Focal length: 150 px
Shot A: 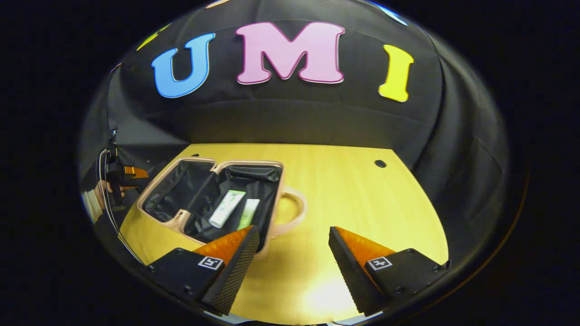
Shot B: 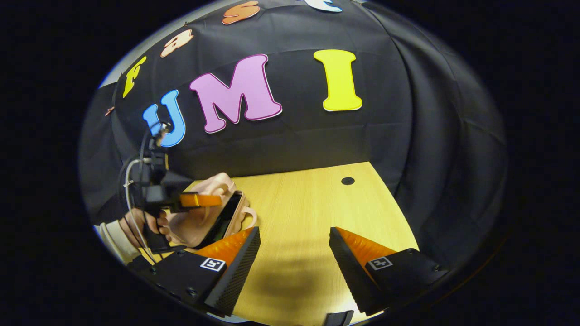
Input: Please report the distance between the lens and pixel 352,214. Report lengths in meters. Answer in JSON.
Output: {"answer_m": 0.399}
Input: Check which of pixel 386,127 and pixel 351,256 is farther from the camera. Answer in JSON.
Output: {"answer": "pixel 386,127"}
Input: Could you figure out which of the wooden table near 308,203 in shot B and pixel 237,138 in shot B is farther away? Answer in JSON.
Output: {"answer": "pixel 237,138 in shot B"}
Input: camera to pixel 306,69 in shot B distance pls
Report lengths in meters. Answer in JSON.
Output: {"answer_m": 0.415}
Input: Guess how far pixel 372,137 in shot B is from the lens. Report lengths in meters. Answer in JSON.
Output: {"answer_m": 0.567}
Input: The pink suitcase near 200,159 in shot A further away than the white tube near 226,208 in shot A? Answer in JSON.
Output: {"answer": true}
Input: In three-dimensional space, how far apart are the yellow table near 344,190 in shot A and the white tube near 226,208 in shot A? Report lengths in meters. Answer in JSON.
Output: {"answer_m": 0.351}
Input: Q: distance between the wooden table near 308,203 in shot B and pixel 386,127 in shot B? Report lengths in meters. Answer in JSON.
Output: {"answer_m": 0.512}
